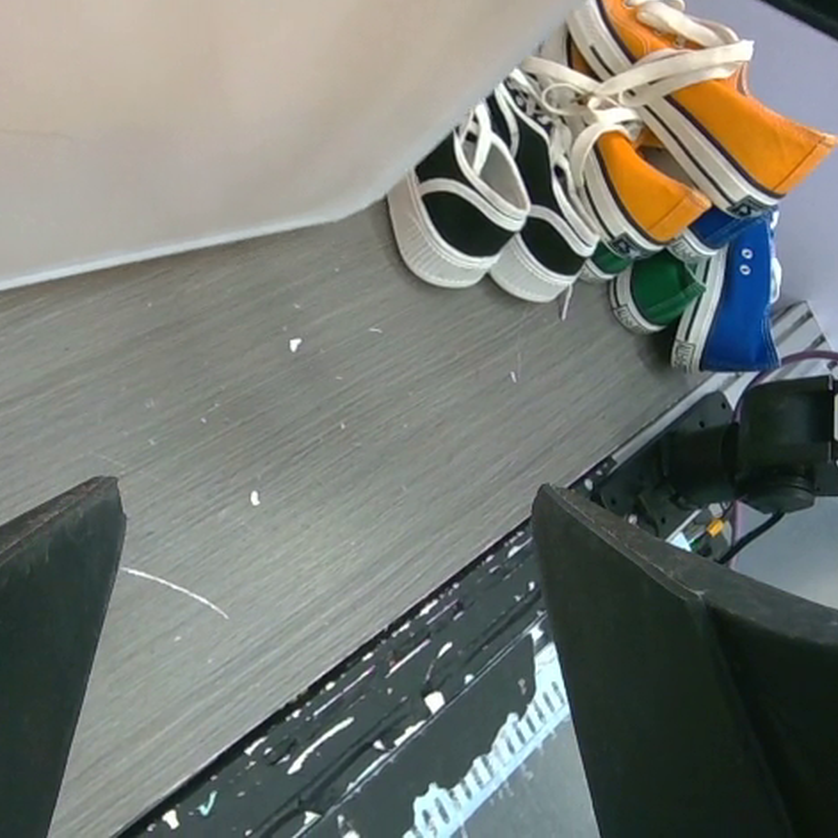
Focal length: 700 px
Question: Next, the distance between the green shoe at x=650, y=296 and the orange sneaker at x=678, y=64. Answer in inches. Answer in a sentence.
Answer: The real-world distance between the green shoe at x=650, y=296 and the orange sneaker at x=678, y=64 is approximately 7.2 in.

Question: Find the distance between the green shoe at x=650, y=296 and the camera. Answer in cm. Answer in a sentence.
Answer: The depth of the green shoe at x=650, y=296 is 58.8 cm.

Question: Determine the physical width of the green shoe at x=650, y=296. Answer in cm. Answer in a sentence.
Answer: The green shoe at x=650, y=296 is approximately 6.8 cm in width.

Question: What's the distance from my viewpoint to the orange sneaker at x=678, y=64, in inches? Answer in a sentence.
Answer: Seen from the camera, the orange sneaker at x=678, y=64 lies at a depth of 18.7 in.

